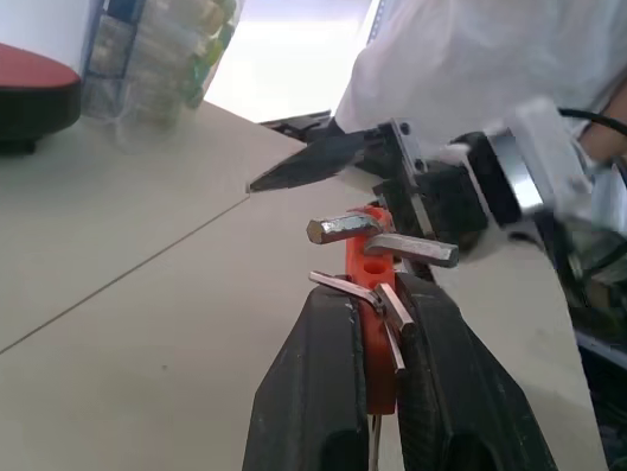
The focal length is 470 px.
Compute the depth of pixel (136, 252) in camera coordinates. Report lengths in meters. 0.366 m
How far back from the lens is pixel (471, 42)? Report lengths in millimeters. 674 mm
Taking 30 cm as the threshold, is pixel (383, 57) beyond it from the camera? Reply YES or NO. YES
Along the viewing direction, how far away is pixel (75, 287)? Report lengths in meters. 0.311 m
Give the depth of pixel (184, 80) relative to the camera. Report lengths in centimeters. 58.2 cm
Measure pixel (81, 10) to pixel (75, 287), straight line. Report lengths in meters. 0.363 m
